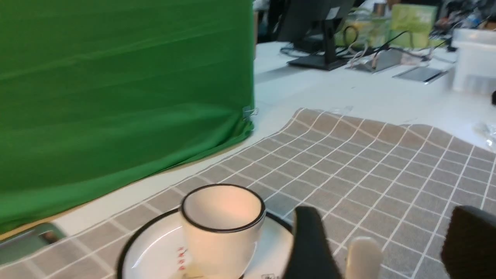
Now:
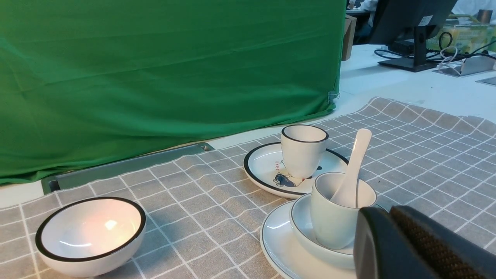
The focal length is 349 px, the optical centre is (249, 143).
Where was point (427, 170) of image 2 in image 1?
[401, 220]
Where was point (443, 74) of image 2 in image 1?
[357, 72]
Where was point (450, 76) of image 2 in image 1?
[364, 73]
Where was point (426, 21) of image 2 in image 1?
[334, 14]
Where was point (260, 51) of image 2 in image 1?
[131, 57]
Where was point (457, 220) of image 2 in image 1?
out of view
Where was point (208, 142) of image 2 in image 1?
[56, 219]
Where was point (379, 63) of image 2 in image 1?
[288, 63]
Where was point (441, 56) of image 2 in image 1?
[349, 52]
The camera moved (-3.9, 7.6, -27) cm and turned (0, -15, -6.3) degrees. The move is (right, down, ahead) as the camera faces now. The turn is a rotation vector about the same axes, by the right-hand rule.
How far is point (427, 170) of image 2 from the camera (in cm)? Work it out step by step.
In image 1: (401, 220)
Lens distortion: small
With the camera's turn undone = (401, 220) rotated by (0, 15, 6.3) degrees = (515, 257)
Parallax in x = 515 - 427 = 88 px
Pixels from centre = 515 - 249 = 266 px
Depth = (focal length × move right - pixels from centre × move ahead) / parallax = (349 × (-3.9) - 266 × (-27)) / 88 = (-1361.1 - (-7182)) / 88 = 5820.9 / 88 = 66.1 cm
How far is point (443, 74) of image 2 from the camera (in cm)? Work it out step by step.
In image 1: (357, 72)
Lens distortion: small
With the camera's turn undone = (357, 72) rotated by (0, 15, 6.3) degrees = (477, 82)
Parallax in x = 477 - 443 = 34 px
Pixels from centre = 477 - 249 = 228 px
Depth = (focal length × move right - pixels from centre × move ahead) / parallax = (349 × (-3.9) - 228 × (-27)) / 34 = (-1361.1 - (-6156)) / 34 = 4794.9 / 34 = 141.0 cm
